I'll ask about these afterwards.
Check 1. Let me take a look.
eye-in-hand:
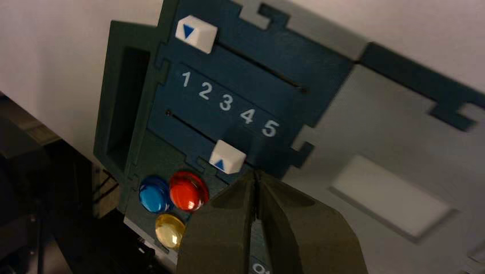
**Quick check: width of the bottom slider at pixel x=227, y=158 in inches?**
0.8 in.

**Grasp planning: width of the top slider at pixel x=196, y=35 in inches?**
0.8 in.

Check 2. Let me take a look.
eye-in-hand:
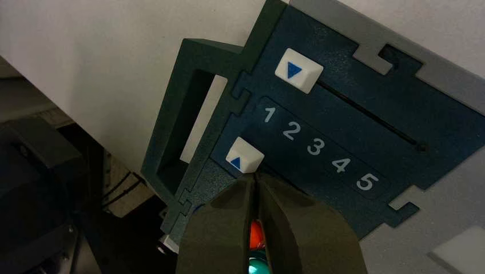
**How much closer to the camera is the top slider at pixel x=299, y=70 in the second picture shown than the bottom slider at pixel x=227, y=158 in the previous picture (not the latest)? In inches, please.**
1.4 in.

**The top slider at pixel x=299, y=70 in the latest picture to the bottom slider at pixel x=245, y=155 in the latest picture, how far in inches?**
2.3 in.

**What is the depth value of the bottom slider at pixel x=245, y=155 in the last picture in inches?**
5.5 in.

